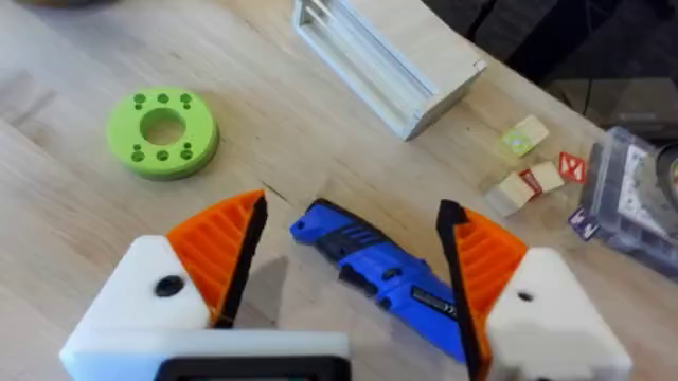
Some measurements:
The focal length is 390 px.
Could you tell me how far apart the spot at (428,72) and the spot at (381,19) really are?
roughly 7.6 centimeters
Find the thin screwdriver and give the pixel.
This image doesn't seem to have a thin screwdriver in it.
Locate a white ridged box with one point.
(387,65)
Let me check the distance from the spot at (624,17) to the spot at (446,106).
roughly 222.9 centimeters
